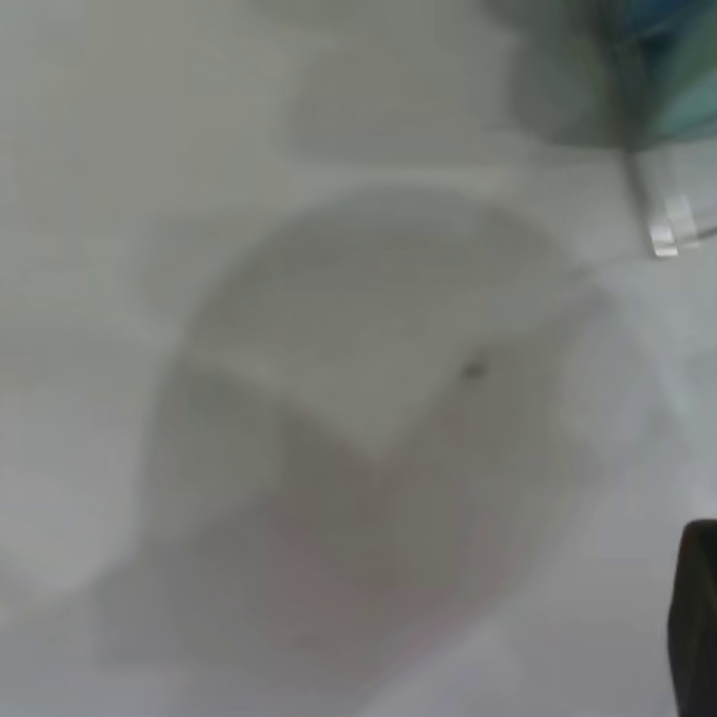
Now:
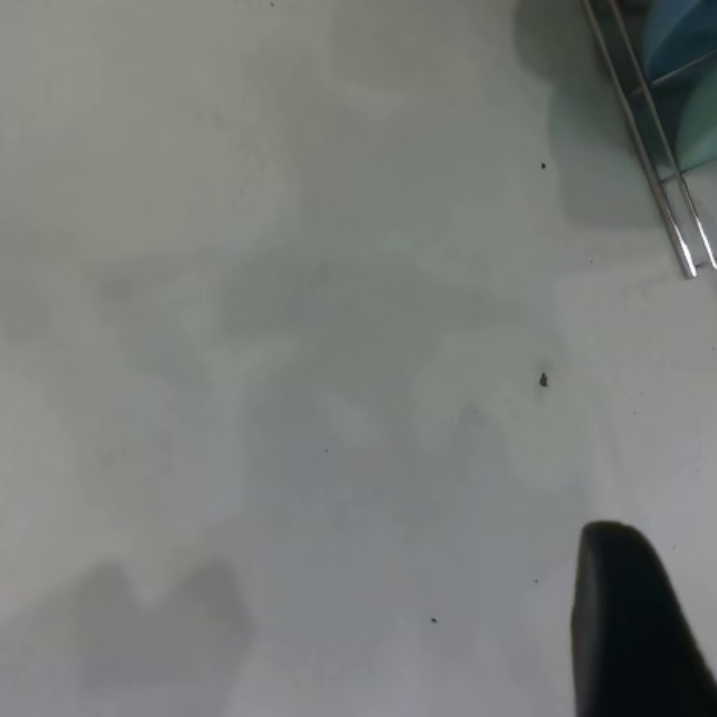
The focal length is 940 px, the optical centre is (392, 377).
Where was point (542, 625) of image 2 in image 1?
[456, 644]
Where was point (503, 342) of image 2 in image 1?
[433, 324]
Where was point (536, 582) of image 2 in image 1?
[452, 596]
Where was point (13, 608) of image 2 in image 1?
out of view
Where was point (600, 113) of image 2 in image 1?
[570, 68]
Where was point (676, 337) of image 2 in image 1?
[641, 324]
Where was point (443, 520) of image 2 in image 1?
[344, 525]
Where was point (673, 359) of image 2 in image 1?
[635, 348]
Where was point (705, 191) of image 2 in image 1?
[688, 162]
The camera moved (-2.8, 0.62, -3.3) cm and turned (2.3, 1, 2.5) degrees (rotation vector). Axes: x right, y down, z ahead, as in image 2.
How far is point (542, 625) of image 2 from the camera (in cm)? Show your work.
Match in image 1: (456, 644)
Lens distortion: small
Without the rotation = (456, 644) rotated by (-2.3, -1, -2.5) degrees = (453, 682)
Disparity in x = 453 − 542 = -89 px
Pixels from centre = 453 − 392 = 61 px
Depth = (focal length × move right − pixels from centre × move ahead) ÷ disparity = (940 × (-2.8) − 61 × (-3.3)) ÷ (-89) = (-2632 − (-201.3)) ÷ (-89) = -2430.7 ÷ (-89) = 27.3 cm
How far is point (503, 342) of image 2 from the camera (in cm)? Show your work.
Match in image 1: (433, 324)
Lens distortion: small
Without the rotation = (433, 324) rotated by (-2.3, -1, -2.5) degrees = (415, 360)
Disparity in x = 415 − 503 = -88 px
Pixels from centre = 415 − 392 = 23 px
Depth = (focal length × move right − pixels from centre × move ahead) ÷ disparity = (940 × (-2.8) − 23 × (-3.3)) ÷ (-88) = (-2632 − (-75.9)) ÷ (-88) = -2556.1 ÷ (-88) = 29.0 cm
